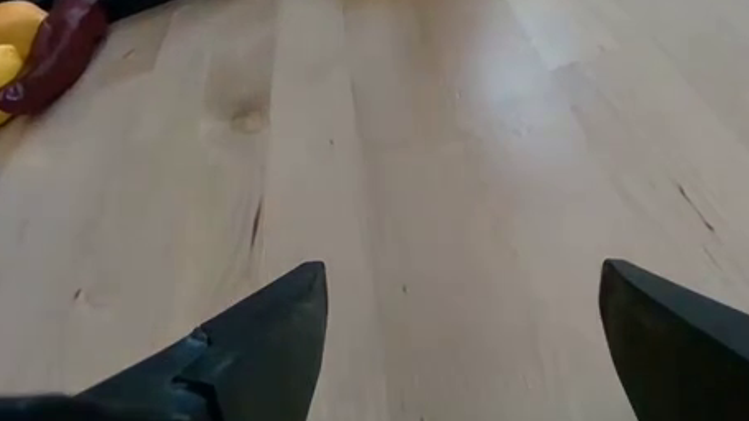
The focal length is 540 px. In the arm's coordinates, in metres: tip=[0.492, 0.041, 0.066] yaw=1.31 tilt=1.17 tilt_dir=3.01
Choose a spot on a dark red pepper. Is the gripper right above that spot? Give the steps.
Dark red pepper: at (73, 30)
Where the gripper would land: (513, 412)
Offset right in the picture ≈ -0.271 m
Offset up in the picture ≈ 0.292 m
Picture right, in the arm's axes = (cos(yaw), sin(yaw)) = (cos(1.31), sin(1.31)) = (0.258, 0.966)
Picture up, in the arm's axes = (-sin(yaw), cos(yaw)) = (-0.966, 0.258)
Move = offset right × picture right + offset up × picture up = -0.271 × (0.258, 0.966) + 0.292 × (-0.966, 0.258) = (-0.352, -0.186) m
Goal = tip + move = (0.492, 0.041) + (-0.352, -0.186) = (0.140, -0.145) m
Length of the move = √((-0.352)² + (-0.186)²) = 0.398 m
Lined up (within 0.02 m)? 0.398 ≥ 0.02, so no
